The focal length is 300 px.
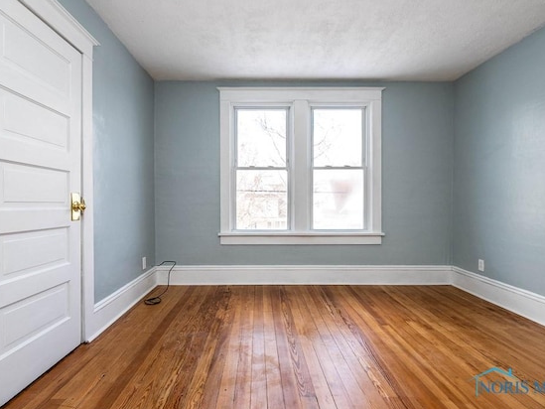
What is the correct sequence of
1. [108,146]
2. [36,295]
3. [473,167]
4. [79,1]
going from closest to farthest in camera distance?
[36,295] → [79,1] → [108,146] → [473,167]

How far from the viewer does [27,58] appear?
162cm

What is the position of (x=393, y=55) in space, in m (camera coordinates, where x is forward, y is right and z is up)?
(3.09, 1.24, 1.54)

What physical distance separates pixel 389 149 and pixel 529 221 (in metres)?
1.59

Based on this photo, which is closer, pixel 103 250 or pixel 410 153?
pixel 103 250

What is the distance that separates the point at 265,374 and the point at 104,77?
100 inches

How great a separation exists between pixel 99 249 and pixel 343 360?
1.99m

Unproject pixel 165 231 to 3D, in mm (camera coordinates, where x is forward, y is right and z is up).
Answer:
(3699, -1356, -344)

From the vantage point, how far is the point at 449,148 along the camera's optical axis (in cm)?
383

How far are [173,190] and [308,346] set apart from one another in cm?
249

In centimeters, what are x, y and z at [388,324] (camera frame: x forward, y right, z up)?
(256, 98, -101)

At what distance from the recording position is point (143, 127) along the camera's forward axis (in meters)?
3.29

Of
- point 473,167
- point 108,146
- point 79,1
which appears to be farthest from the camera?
point 473,167

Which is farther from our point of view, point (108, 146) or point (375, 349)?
point (108, 146)

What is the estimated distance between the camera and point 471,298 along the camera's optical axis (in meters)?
3.28

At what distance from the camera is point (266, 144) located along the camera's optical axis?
3.82 metres

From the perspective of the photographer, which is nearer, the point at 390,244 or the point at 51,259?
the point at 51,259

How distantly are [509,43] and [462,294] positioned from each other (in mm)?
2596

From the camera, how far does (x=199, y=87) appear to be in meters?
3.68

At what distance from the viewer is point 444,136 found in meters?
3.82

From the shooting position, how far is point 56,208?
184 centimetres

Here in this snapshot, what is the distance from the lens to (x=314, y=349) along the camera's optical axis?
2076mm

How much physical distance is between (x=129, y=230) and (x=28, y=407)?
5.43 feet
